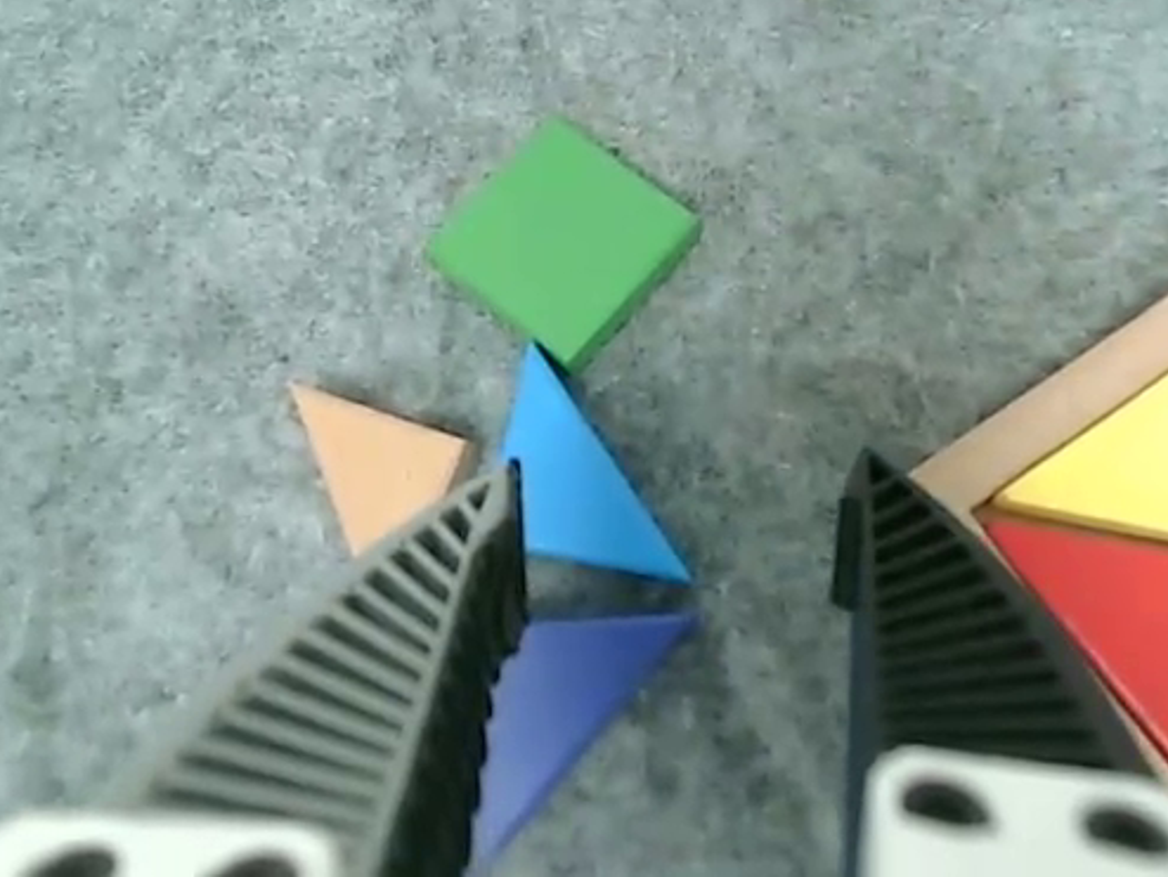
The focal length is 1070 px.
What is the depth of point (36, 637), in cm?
16.7
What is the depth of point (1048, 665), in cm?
9.3
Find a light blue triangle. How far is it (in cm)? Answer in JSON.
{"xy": [578, 488], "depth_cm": 15.8}
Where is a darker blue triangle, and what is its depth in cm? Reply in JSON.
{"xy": [566, 689], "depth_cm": 14.7}
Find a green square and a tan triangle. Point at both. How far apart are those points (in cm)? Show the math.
Green square: at (566, 239), depth ~ 17.1 cm
Tan triangle: at (377, 452), depth ~ 16.3 cm
Offset in the image plane ~ 4.3 cm
Depth offset = 17.1 - 16.3 = 0.8 cm
Straight-line distance = sqrt(offset in the image plane**2 + depth offset**2) = sqrt(4.3**2 + 0.8**2) = 4.4 cm
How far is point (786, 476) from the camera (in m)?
0.163
